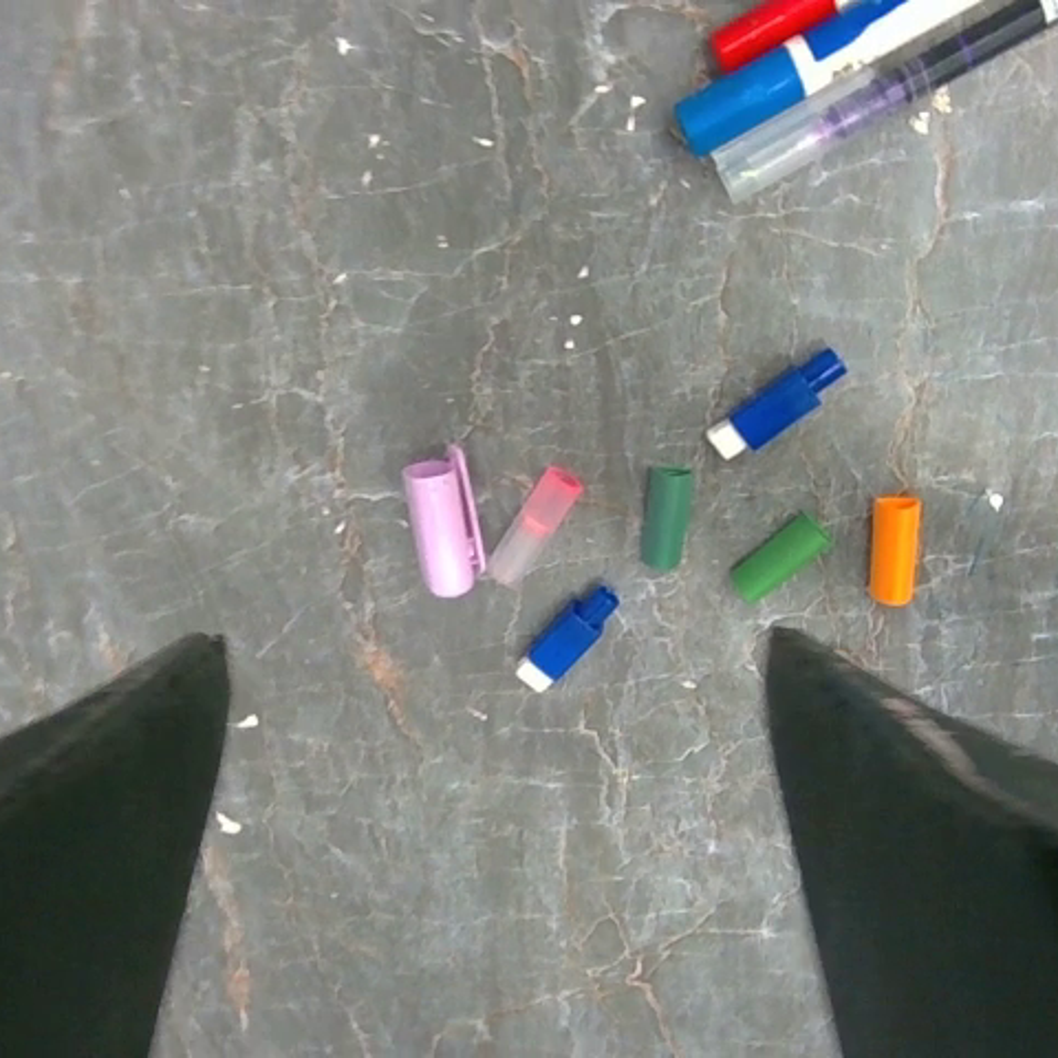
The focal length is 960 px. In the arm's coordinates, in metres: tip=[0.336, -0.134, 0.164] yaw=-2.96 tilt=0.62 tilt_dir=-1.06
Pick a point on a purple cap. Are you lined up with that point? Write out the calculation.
Purple cap: at (441, 512)
Where the gripper would land if it went straight down: (609, 448)
Gap right in the image ≈ -0.047 m
Gap up in the image ≈ -0.017 m
Image right, in the arm's axes = (cos(yaw), sin(yaw)) = (cos(-2.96), sin(-2.96)) = (-0.984, -0.181)
Image up, in the arm's axes = (-sin(yaw), cos(yaw)) = (0.181, -0.984)
Move = gap right × image right + gap up × image up = -0.047 × (-0.984, -0.181) + (-0.017) × (0.181, -0.984) = (0.043, 0.025) m
Goal = tip + move = (0.336, -0.134) + (0.043, 0.025) = (0.379, -0.109) m
Distance to move = √(0.043² + 0.025²) = 0.050 m
Lined up (within 0.02 m)? 0.050 ≥ 0.02, so no
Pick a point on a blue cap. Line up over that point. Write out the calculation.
Blue cap: at (754, 93)
Where the gripper would land if it went straight down: (609, 448)
Gap right in the image ≈ 0.036 m
Gap up in the image ≈ 0.096 m
Image right, in the arm's axes = (cos(yaw), sin(yaw)) = (cos(-2.96), sin(-2.96)) = (-0.984, -0.181)
Image up, in the arm's axes = (-sin(yaw), cos(yaw)) = (0.181, -0.984)
Move = gap right × image right + gap up × image up = 0.036 × (-0.984, -0.181) + 0.096 × (0.181, -0.984) = (-0.018, -0.101) m
Goal = tip + move = (0.336, -0.134) + (-0.018, -0.101) = (0.318, -0.235) m
Distance to move = √((-0.018)² + (-0.101)²) = 0.103 m
Already lined up (within 0.02 m)? 0.103 ≥ 0.02, so no
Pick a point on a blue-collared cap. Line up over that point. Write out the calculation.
Blue-collared cap: at (571, 633)
Where the gripper would land if it went straight down: (609, 448)
Gap right in the image ≈ -0.009 m
Gap up in the image ≈ -0.057 m
Image right, in the arm's axes = (cos(yaw), sin(yaw)) = (cos(-2.96), sin(-2.96)) = (-0.984, -0.181)
Image up, in the arm's axes = (-sin(yaw), cos(yaw)) = (0.181, -0.984)
Move = gap right × image right + gap up × image up = -0.009 × (-0.984, -0.181) + (-0.057) × (0.181, -0.984) = (-0.001, 0.058) m
Goal = tip + move = (0.336, -0.134) + (-0.001, 0.058) = (0.335, -0.076) m
Distance to move = √((-0.001)² + 0.058²) = 0.058 m
Already lined up (within 0.02 m)? 0.058 ≥ 0.02, so no
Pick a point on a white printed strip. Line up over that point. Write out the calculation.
White printed strip: at (884, 45)
Where the gripper would land if it went straight down: (609, 448)
Gap right in the image ≈ 0.066 m
Gap up in the image ≈ 0.107 m
Image right, in the arm's axes = (cos(yaw), sin(yaw)) = (cos(-2.96), sin(-2.96)) = (-0.984, -0.181)
Image up, in the arm's axes = (-sin(yaw), cos(yaw)) = (0.181, -0.984)
Move = gap right × image right + gap up × image up = 0.066 × (-0.984, -0.181) + 0.107 × (0.181, -0.984) = (-0.046, -0.117) m
Goal = tip + move = (0.336, -0.134) + (-0.046, -0.117) = (0.290, -0.251) m
Distance to move = √((-0.046)² + (-0.117)²) = 0.126 m
Already lined up (within 0.02 m)? 0.126 ≥ 0.02, so no
